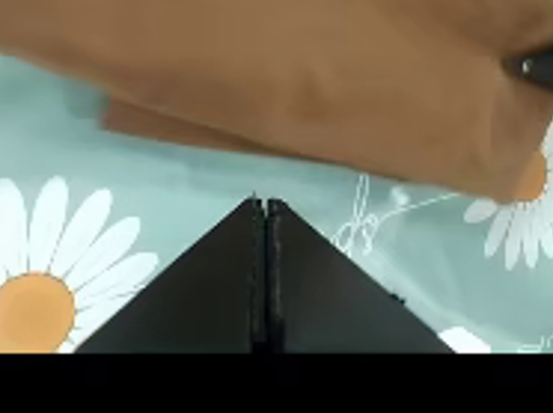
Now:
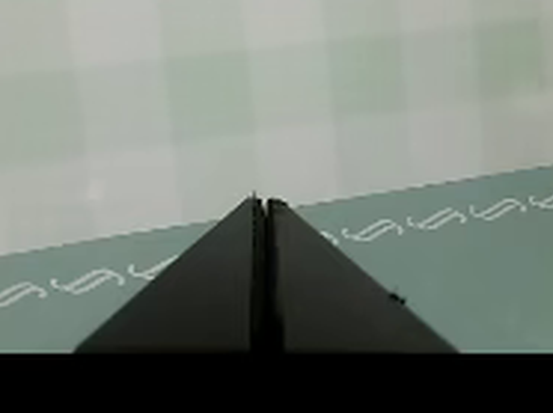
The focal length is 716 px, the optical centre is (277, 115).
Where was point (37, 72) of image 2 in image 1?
out of view
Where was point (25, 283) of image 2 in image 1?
out of view
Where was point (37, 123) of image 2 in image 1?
out of view
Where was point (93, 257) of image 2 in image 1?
out of view
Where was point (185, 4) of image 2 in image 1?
out of view
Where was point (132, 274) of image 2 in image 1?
out of view
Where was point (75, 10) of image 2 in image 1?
out of view
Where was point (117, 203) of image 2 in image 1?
out of view
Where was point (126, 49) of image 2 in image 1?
out of view
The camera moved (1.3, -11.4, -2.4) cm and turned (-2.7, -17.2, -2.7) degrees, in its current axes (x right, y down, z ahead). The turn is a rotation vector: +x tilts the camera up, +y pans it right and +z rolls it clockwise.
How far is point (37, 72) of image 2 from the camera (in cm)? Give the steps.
Match in image 1: out of view, so can't triangulate
Depth: about 31.7 cm
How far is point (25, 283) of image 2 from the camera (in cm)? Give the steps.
Match in image 1: out of view, so can't triangulate
Depth: about 32.2 cm
